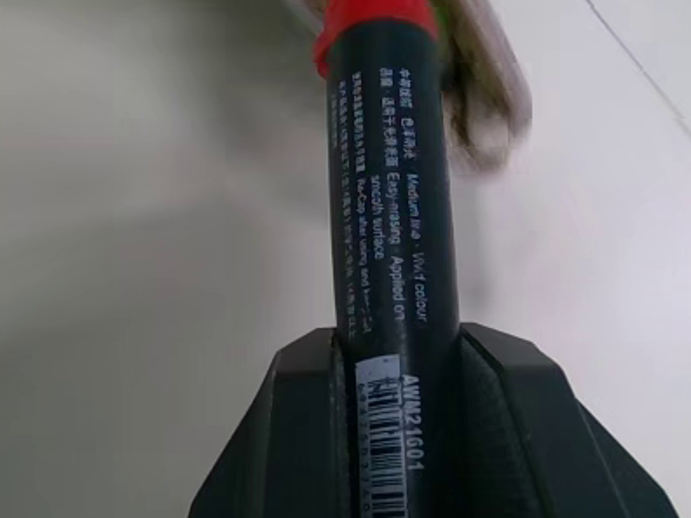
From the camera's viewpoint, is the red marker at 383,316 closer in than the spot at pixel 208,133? yes
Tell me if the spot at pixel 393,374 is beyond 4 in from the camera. no
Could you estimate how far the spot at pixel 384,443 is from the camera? 7.8 cm
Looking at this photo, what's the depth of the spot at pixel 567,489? 6.0 cm
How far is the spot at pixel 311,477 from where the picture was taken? 6.2 cm
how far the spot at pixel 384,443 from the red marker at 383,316 1.6 cm
